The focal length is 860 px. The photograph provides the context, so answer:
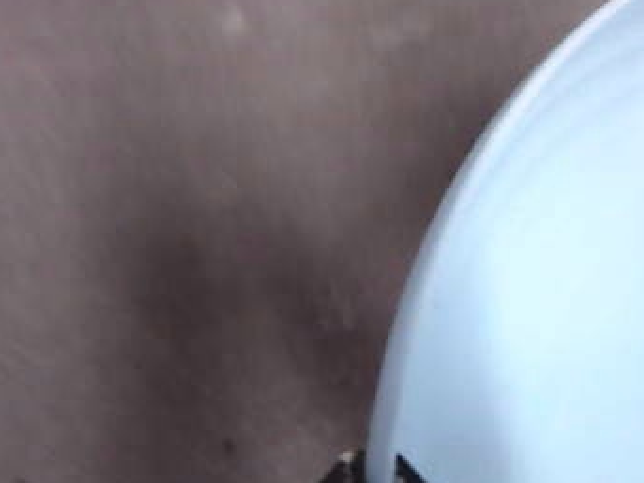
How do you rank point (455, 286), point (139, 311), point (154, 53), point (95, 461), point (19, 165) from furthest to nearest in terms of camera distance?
point (154, 53) > point (19, 165) > point (139, 311) > point (95, 461) > point (455, 286)

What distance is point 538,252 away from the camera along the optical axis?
0.157 m

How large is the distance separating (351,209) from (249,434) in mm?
107

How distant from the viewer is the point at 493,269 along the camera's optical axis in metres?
0.152

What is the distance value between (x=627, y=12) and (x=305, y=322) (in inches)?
8.52

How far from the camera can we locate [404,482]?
115 millimetres

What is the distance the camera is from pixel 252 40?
409 mm

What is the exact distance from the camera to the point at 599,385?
0.533ft

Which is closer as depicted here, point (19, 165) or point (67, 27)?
point (19, 165)

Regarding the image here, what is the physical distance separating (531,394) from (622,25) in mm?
69

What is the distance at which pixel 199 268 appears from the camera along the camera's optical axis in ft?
1.172

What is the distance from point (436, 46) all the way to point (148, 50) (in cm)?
13.3

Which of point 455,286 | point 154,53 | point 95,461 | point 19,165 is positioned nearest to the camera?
point 455,286

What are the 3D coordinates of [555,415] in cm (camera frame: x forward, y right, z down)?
(15.8, 4.4, 3.3)

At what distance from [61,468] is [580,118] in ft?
0.789

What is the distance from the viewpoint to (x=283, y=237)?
0.366m

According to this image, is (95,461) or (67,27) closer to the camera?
(95,461)

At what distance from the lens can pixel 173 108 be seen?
1.280 ft

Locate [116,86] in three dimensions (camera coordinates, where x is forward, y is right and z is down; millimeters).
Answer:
(394, -90, -68)

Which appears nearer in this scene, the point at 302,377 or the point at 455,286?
the point at 455,286

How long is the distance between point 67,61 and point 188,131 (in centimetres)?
6.4

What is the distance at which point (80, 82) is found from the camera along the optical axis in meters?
0.393

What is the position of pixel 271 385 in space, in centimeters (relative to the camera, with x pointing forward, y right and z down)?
(33.7, -2.0, 5.7)
